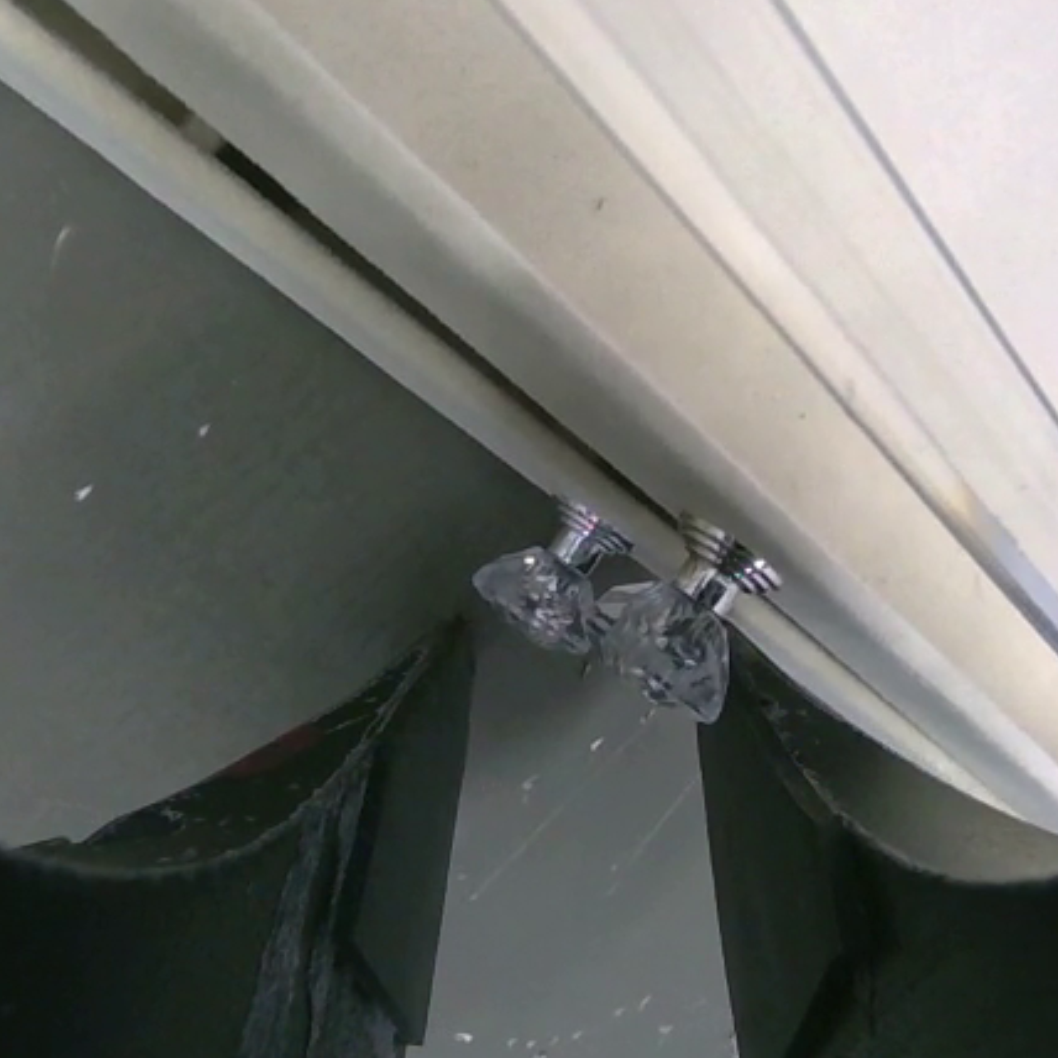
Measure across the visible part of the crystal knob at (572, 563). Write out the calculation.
Physical span: about 1.9 cm
Opposite edges: (517, 629), (605, 525)
Span in the image = sqrt((605 - 517)^2 + (629 - 525)^2) = 136 px
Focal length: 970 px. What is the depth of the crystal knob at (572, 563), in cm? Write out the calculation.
Depth = focal length * physical span / span in the image = 970 * 1.9 / 136 = 13.6 cm
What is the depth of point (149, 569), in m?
0.128
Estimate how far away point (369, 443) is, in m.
0.138
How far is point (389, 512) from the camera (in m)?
0.142
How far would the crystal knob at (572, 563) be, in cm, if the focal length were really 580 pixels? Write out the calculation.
Depth = focal length * physical span / span in the image = 580 * 1.9 / 136 = 8.1 cm
